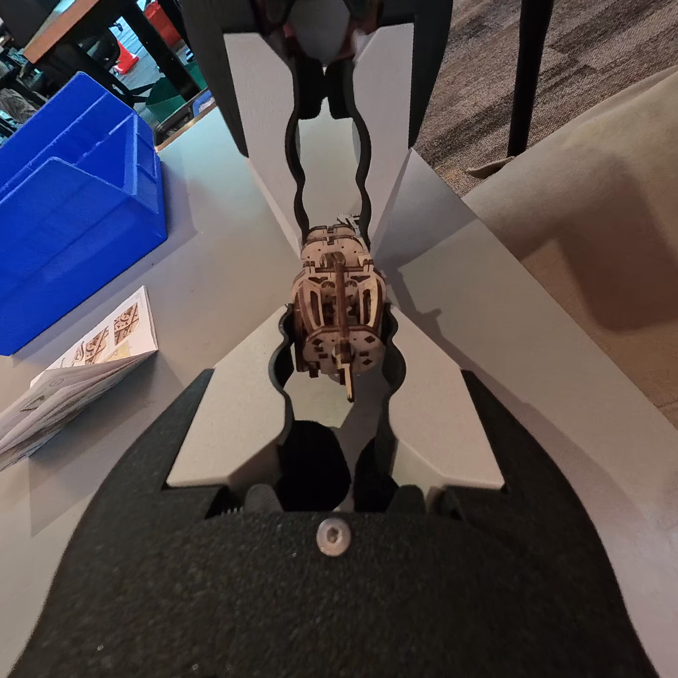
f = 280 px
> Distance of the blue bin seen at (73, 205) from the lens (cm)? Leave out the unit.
24.7
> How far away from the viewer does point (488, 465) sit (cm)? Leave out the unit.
6.5
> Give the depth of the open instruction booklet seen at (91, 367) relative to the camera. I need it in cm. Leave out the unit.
18.0
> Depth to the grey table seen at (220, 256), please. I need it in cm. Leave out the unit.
26.0
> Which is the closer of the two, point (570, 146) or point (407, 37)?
point (407, 37)
